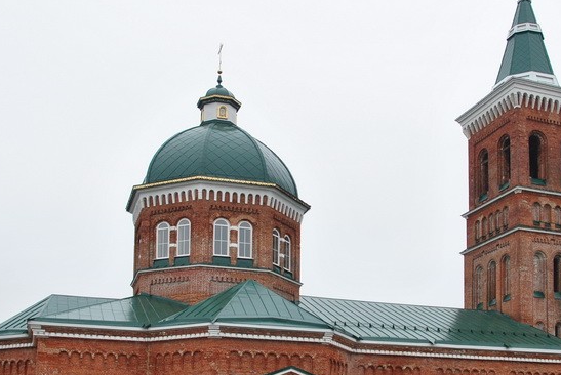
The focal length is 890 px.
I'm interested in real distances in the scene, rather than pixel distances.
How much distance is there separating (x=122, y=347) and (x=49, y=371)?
2316 mm

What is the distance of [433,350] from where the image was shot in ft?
104

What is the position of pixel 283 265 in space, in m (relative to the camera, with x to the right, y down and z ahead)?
(0.12, 3.05, 34.49)

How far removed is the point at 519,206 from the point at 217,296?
1483cm

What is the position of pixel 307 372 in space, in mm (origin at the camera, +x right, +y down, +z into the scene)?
(801, 5561, 26538)

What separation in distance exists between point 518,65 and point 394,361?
16481 millimetres

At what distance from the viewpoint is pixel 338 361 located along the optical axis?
94.8ft

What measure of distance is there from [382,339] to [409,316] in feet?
12.0

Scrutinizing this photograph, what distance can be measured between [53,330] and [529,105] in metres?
22.8

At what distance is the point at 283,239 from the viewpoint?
3452 centimetres

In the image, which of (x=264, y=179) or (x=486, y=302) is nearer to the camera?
(x=264, y=179)

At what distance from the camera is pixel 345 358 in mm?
29893

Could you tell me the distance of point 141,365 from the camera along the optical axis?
28.2 m

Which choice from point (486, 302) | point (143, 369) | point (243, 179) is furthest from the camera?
point (486, 302)

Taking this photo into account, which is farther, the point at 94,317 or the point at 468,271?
the point at 468,271

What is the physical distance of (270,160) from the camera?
1373 inches

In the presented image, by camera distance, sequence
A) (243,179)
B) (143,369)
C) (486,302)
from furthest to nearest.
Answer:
(486,302) → (243,179) → (143,369)

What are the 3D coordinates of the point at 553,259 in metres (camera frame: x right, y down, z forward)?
(11.76, 3.12, 38.01)

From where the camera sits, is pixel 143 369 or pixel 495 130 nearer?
pixel 143 369

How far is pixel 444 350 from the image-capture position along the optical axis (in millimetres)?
31853

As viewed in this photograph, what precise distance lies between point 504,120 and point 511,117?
62 cm

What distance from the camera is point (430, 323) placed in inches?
1335

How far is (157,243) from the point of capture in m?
33.4
